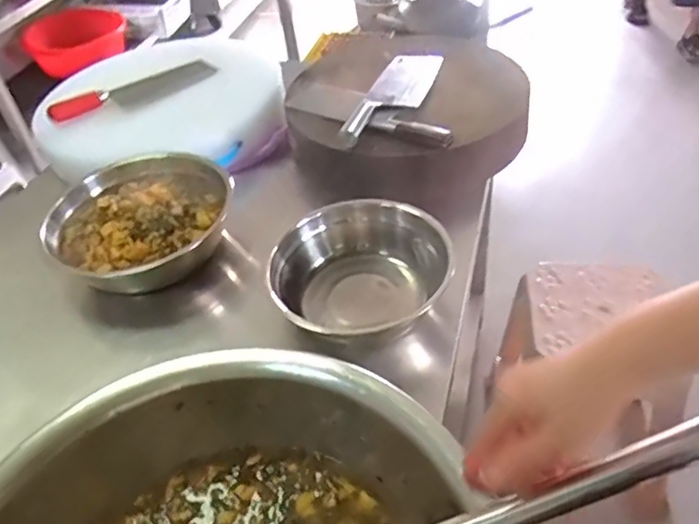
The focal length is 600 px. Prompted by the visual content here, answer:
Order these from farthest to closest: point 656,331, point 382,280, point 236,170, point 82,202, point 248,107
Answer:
point 248,107 → point 236,170 → point 82,202 → point 382,280 → point 656,331

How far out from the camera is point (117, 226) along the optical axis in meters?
0.832

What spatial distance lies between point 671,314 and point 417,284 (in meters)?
0.437

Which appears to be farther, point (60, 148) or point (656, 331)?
point (60, 148)

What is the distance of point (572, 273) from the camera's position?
1.200 m

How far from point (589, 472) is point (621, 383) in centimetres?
6.4

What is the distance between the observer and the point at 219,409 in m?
0.569

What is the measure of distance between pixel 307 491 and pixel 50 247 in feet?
1.667

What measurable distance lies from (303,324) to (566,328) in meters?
0.631

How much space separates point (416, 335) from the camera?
2.613ft

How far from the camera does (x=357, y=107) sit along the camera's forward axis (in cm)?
92.9

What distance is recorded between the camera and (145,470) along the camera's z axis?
0.606m

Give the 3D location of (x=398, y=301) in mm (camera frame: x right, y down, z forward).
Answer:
(64, 51, 778)

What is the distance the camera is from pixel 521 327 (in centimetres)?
119.4

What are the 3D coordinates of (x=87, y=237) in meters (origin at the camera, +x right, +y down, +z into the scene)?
(-0.368, -0.034, 0.842)

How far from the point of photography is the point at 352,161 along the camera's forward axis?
1.005 metres

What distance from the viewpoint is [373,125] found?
0.908 m

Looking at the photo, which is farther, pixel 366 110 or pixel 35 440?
pixel 366 110

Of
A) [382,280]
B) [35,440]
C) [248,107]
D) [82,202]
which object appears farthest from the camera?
[248,107]

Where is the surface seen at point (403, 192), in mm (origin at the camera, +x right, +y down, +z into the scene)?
(91, -118, 1016)

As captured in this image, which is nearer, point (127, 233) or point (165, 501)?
point (165, 501)

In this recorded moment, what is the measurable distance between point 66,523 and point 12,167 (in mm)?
2044

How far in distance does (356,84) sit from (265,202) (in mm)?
277
